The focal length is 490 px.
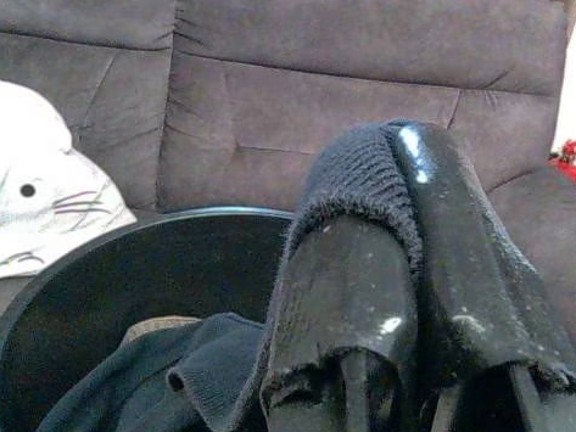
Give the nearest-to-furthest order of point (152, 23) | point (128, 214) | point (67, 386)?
point (67, 386)
point (128, 214)
point (152, 23)

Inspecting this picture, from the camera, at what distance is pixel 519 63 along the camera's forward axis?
1.04 meters

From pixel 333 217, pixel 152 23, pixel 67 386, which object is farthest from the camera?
pixel 152 23

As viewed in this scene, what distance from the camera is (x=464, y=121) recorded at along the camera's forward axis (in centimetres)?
104.6

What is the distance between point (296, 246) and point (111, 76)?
3.350 feet

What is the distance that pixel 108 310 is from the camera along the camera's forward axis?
0.40m

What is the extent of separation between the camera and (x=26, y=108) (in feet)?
2.59

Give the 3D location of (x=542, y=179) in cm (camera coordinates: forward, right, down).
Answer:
(104.7, 56.0, -8.0)

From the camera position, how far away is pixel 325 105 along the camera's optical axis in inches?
40.03

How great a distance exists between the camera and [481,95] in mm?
1053

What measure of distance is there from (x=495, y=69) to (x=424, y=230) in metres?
1.11

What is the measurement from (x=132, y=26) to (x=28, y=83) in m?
0.22

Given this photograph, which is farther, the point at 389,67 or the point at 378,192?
the point at 389,67

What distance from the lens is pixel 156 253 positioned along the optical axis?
0.43 metres

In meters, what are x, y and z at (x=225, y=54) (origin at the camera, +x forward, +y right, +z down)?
(1.008, -0.126, -0.332)

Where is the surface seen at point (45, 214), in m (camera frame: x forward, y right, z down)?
(0.723, -0.340, -0.003)

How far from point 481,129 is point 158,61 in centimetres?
69.8

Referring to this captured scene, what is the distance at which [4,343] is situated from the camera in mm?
279

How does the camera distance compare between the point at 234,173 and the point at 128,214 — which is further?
the point at 234,173

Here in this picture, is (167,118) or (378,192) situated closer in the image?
(378,192)

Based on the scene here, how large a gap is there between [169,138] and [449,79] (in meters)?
0.61

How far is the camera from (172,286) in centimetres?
44.9

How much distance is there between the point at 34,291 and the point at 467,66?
0.97 metres
